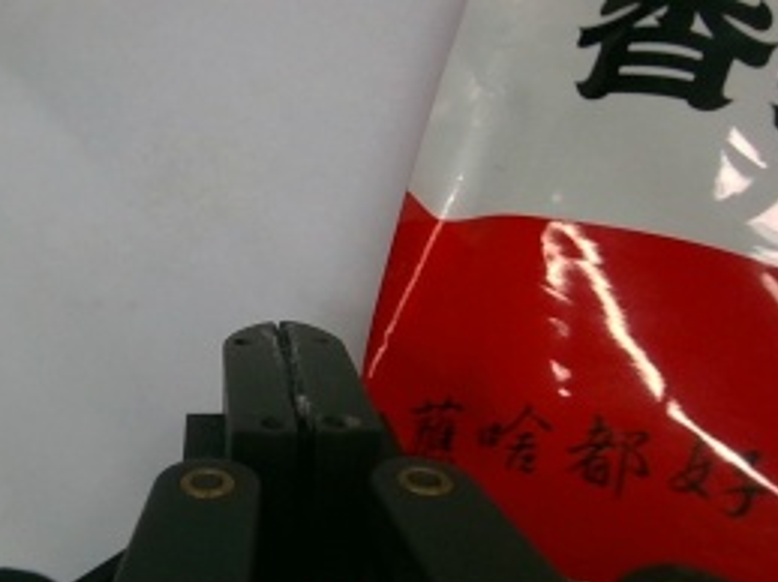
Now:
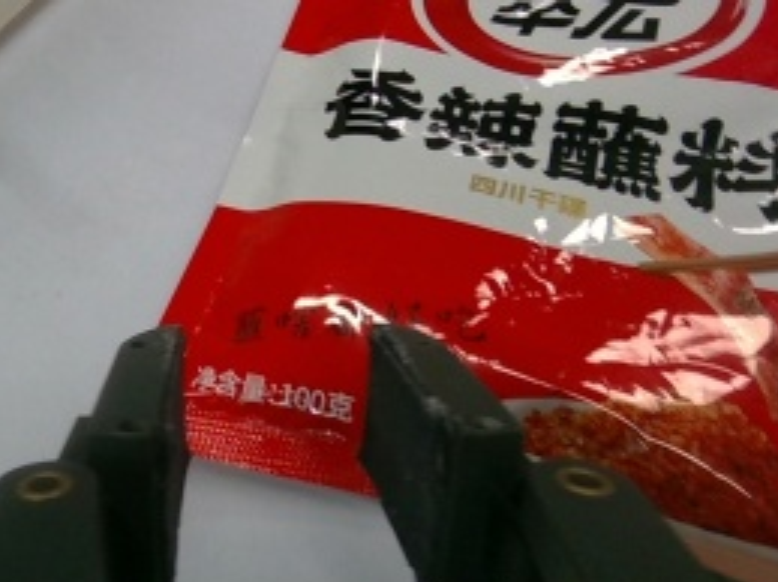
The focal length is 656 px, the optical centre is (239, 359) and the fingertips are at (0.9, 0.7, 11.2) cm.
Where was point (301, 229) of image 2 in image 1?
[525, 265]
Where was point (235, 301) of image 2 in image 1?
[411, 381]
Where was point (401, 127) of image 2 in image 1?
[726, 81]
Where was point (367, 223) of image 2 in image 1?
[650, 271]
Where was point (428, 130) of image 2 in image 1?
out of view
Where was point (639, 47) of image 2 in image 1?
out of view
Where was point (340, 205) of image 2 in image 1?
[599, 229]
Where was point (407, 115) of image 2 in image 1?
[739, 56]
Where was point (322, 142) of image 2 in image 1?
[573, 104]
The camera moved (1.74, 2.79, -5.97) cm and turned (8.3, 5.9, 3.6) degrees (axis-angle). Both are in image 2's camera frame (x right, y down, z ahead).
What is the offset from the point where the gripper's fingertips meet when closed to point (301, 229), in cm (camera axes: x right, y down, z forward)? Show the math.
Match in image 1: (525, 265)
Lens distortion: small
With the camera's turn undone = (525, 265) rotated by (-8.3, -5.9, -3.6) degrees = (442, 348)
Disparity in x = 442 - 301 = 141 px
Pixels from centre = 442 - 239 = 203 px
Depth = (focal length * move right - pixels from centre * move ahead) / disparity = (656 * 1.74 - 203 * (-5.97)) / 141 = (1141.44 - (-1211.91)) / 141 = 2353.35 / 141 = 16.7 cm
Right of the camera = (x - centre x) * depth / focal length = (301 - 239) * 16.7 / 656 = 1.6 cm
Down from the camera = (y - centre y) * depth / focal length = (229 - 359) * 16.7 / 656 = -3.3 cm
From the fingertips = (right, down, depth) - fingertips = (1.6, -3.3, 16.7) - (0.9, 0.7, 11.2) = (0.7, -4.0, 5.5) cm
Between the fingers? no
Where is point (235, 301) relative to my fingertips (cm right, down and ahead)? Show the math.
Match in image 1: (411, 381)
Lens distortion: small
With the camera's turn undone = (411, 381) rotated by (-8.3, -5.9, -3.6) degrees = (346, 467)
Disparity in y = 467 - 301 = 166 px
Pixels from centre = 467 - 359 = 108 px
Depth = (focal length * move down - pixels from centre * move ahead) / disparity = (656 * 2.79 - 108 * (-5.97)) / 166 = (1830.24 - (-644.76)) / 166 = 2475 / 166 = 14.9 cm
Right of the camera = (x - centre x) * depth / focal length = (235 - 239) * 14.9 / 656 = -0.1 cm
Down from the camera = (y - centre y) * depth / focal length = (301 - 359) * 14.9 / 656 = -1.3 cm
From the fingertips = (right, down, depth) - fingertips = (-0.1, -1.3, 14.9) - (0.9, 0.7, 11.2) = (-1.0, -2.0, 3.7) cm
Between the fingers? no
